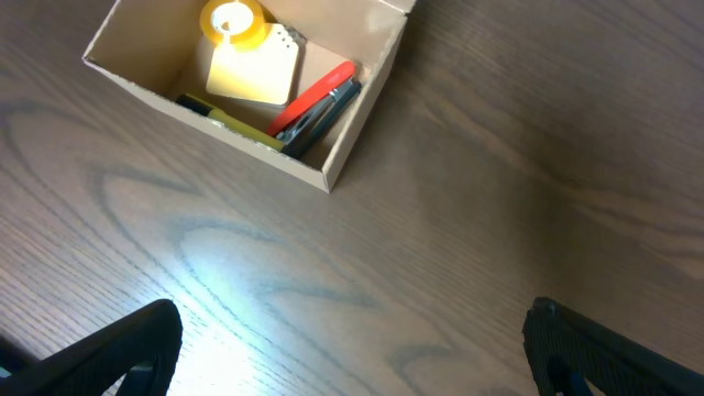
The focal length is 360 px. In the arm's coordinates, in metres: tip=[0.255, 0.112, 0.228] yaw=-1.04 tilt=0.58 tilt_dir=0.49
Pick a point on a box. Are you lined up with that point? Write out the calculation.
Box: pixel (147, 50)
Spot straight below the gripper: (341, 273)
Gap right in the picture ~ -0.164 m
Gap up in the picture ~ 0.185 m
Picture right, in the arm's axes = (cos(yaw), sin(yaw)) = (cos(-1.04), sin(-1.04)) = (0.506, -0.862)
Picture up, in the arm's axes = (-sin(yaw), cos(yaw)) = (0.862, 0.506)
Move = gap right * picture right + gap up * picture up = -0.164 * (0.506, -0.862) + 0.185 * (0.862, 0.506) = (0.076, 0.235) m
Target = tip + move = (0.255, 0.112) + (0.076, 0.235) = (0.331, 0.347) m
Length of the move = sqrt(0.076**2 + 0.235**2) = 0.247 m
Lined up (within 0.02 m)? 0.247 >= 0.02, so no
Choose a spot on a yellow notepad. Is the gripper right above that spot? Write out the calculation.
Yellow notepad: pixel (250, 76)
Spot straight below the gripper: (341, 273)
Gap right in the picture ~ -0.089 m
Gap up in the picture ~ 0.182 m
Picture right, in the arm's axes = (cos(yaw), sin(yaw)) = (cos(-1.04), sin(-1.04)) = (0.506, -0.862)
Picture up, in the arm's axes = (-sin(yaw), cos(yaw)) = (0.862, 0.506)
Move = gap right * picture right + gap up * picture up = -0.089 * (0.506, -0.862) + 0.182 * (0.862, 0.506) = (0.112, 0.169) m
Target = tip + move = (0.255, 0.112) + (0.112, 0.169) = (0.367, 0.281) m
Length of the move = sqrt(0.112**2 + 0.169**2) = 0.203 m
Lined up (within 0.02 m)? 0.203 >= 0.02, so no
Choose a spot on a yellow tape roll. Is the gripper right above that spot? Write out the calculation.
Yellow tape roll: pixel (233, 23)
Spot straight below the gripper: (341, 273)
Gap right in the picture ~ -0.104 m
Gap up in the picture ~ 0.229 m
Picture right, in the arm's axes = (cos(yaw), sin(yaw)) = (cos(-1.04), sin(-1.04)) = (0.506, -0.862)
Picture up, in the arm's axes = (-sin(yaw), cos(yaw)) = (0.862, 0.506)
Move = gap right * picture right + gap up * picture up = -0.104 * (0.506, -0.862) + 0.229 * (0.862, 0.506) = (0.145, 0.206) m
Target = tip + move = (0.255, 0.112) + (0.145, 0.206) = (0.400, 0.318) m
Length of the move = sqrt(0.145**2 + 0.206**2) = 0.252 m
Lined up (within 0.02 m)? 0.252 >= 0.02, so no
